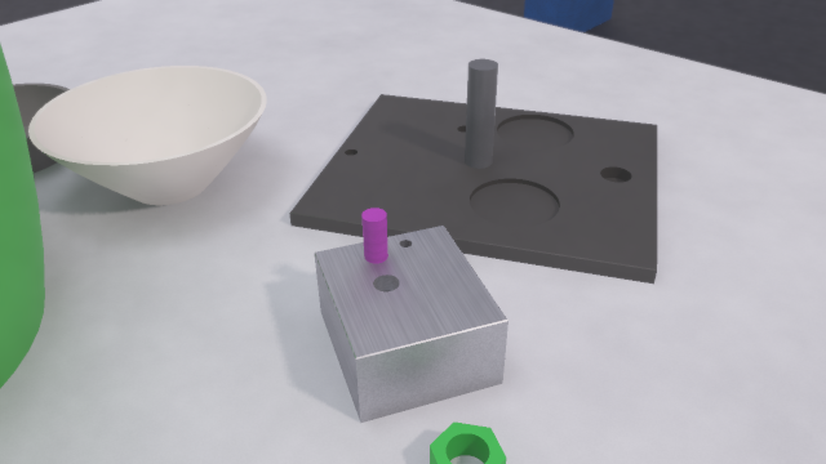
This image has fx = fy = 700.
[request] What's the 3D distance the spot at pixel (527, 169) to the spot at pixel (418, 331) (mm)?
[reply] 195
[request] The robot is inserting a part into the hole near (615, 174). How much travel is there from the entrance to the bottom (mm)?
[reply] 8
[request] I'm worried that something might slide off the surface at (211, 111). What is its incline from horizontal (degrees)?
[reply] 50
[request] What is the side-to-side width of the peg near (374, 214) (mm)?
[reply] 11
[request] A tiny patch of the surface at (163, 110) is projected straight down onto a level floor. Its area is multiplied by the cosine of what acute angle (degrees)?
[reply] 50
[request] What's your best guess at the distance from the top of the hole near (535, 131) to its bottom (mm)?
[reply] 4
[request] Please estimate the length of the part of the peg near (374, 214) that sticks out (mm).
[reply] 23
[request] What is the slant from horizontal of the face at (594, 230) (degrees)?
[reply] 0
